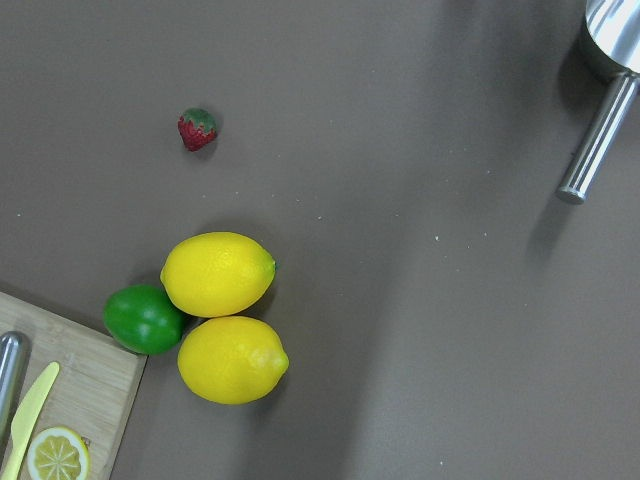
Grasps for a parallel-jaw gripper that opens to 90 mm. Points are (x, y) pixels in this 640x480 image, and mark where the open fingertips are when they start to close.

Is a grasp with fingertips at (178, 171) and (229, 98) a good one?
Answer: Yes

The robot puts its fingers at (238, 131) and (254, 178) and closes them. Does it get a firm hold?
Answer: No

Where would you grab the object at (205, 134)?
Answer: [[184, 161], [220, 106]]

